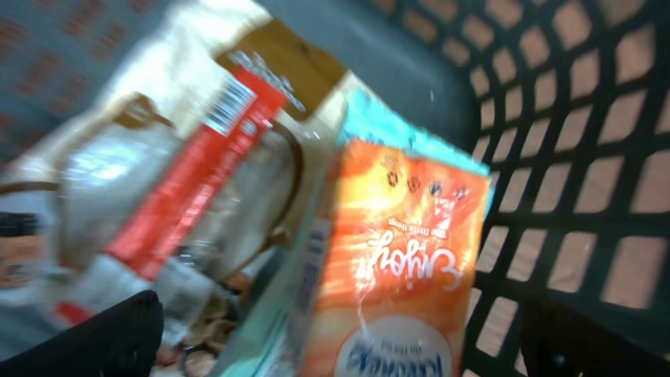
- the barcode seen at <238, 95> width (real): 1.6 centimeters
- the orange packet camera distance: 10.4 centimeters
